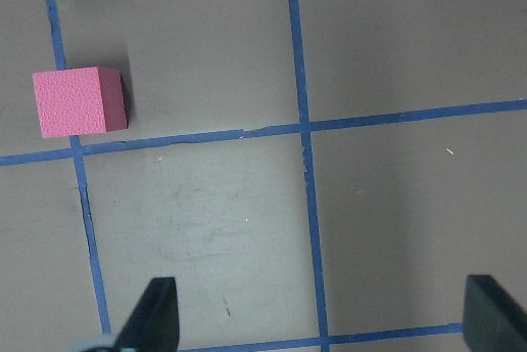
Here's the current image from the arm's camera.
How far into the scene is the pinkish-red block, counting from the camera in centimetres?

43.1

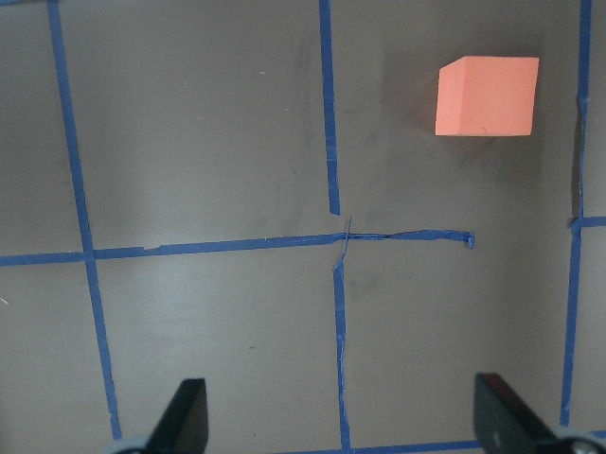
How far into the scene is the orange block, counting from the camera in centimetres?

34.8

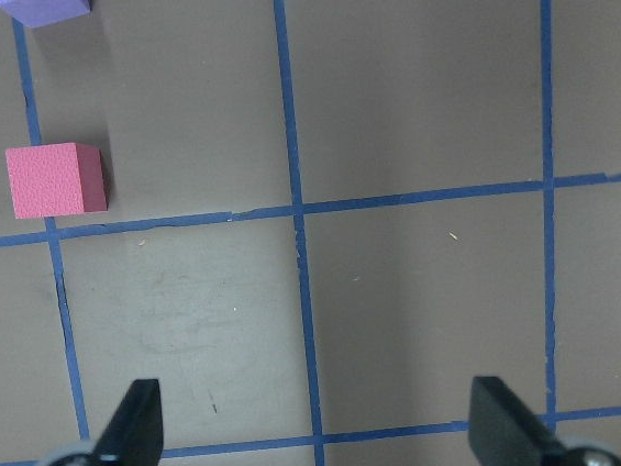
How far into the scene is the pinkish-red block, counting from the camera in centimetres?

43.2

